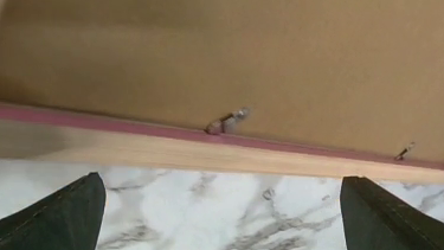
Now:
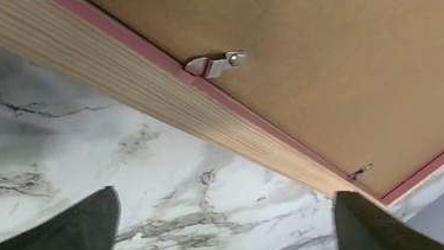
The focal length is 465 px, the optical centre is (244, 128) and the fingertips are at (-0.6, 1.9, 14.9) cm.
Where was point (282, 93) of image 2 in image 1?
[292, 120]
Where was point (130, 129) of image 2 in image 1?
[194, 179]
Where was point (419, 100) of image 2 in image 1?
[426, 81]
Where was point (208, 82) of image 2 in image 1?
[229, 134]
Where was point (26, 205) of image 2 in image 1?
[144, 248]
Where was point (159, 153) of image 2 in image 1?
[221, 188]
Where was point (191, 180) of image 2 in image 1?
[256, 200]
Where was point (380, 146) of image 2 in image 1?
[412, 125]
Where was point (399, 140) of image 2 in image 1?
[430, 115]
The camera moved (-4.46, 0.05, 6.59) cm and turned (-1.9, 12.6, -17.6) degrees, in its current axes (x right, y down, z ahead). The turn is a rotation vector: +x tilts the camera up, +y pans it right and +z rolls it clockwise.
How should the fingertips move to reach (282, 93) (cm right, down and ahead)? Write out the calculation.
Same point in image 1: (292, 120)
Lens distortion: small
Corrected for the turn = (292, 120) rotated by (1.9, -12.6, 17.6) degrees = (193, 104)
Disparity in x = 193 - 282 = -89 px
Pixels from centre = 193 - 244 = -51 px
Depth = (focal length · move right - pixels from centre · move ahead) / disparity = (465 · (-4.46) - (-51) · 6.59) / (-89) = (-2073.9 - (-336.09)) / (-89) = -1737.81 / (-89) = 19.5 cm
Right of the camera = (x - centre x) · depth / focal length = (282 - 244) · 19.5 / 465 = 1.6 cm
Down from the camera = (y - centre y) · depth / focal length = (93 - 128) · 19.5 / 465 = -1.5 cm
Offset = (right, down, depth) - fingertips = (1.6, -1.5, 19.5) - (-0.6, 1.9, 14.9) = (2.2, -3.4, 4.6) cm
Between the fingers? no
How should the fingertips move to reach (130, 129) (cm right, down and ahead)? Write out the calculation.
Same point in image 1: (194, 179)
Lens distortion: small
Corrected for the turn = (194, 179) rotated by (1.9, -12.6, 17.6) degrees = (76, 131)
Disparity in x = 76 - 130 = -54 px
Pixels from centre = 76 - 244 = -168 px
Depth = (focal length · move right - pixels from centre · move ahead) / disparity = (465 · (-4.46) - (-168) · 6.59) / (-54) = (-2073.9 - (-1107.12)) / (-54) = -966.78 / (-54) = 17.9 cm
Right of the camera = (x - centre x) · depth / focal length = (130 - 244) · 17.9 / 465 = -4.4 cm
Down from the camera = (y - centre y) · depth / focal length = (129 - 128) · 17.9 / 465 = 0.0 cm
Offset = (right, down, depth) - fingertips = (-4.4, 0.0, 17.9) - (-0.6, 1.9, 14.9) = (-3.8, -1.9, 3.0) cm
Between the fingers? no
